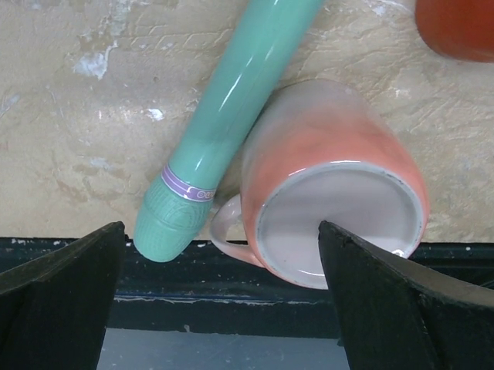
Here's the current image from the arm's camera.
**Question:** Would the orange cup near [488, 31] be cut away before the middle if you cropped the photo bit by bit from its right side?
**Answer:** yes

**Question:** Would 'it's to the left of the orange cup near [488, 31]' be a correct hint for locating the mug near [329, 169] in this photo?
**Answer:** yes

